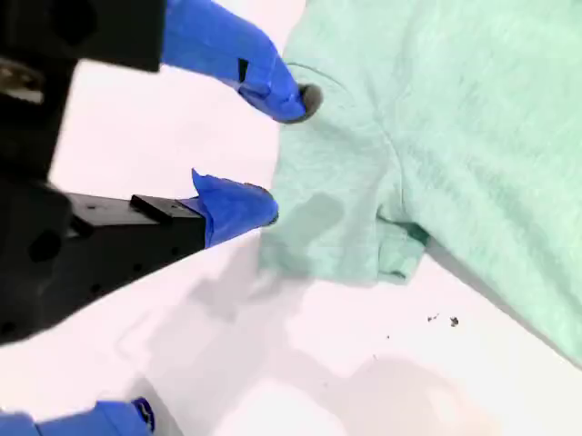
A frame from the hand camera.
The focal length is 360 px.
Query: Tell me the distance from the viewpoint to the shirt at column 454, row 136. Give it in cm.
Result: 14 cm.
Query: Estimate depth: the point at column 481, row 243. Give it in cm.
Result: 13 cm.
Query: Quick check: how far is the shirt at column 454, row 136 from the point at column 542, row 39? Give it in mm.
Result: 50 mm.
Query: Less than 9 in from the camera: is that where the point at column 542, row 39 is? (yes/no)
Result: Yes.
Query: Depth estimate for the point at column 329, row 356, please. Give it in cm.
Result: 15 cm.
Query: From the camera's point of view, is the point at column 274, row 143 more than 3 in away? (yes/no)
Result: Yes.
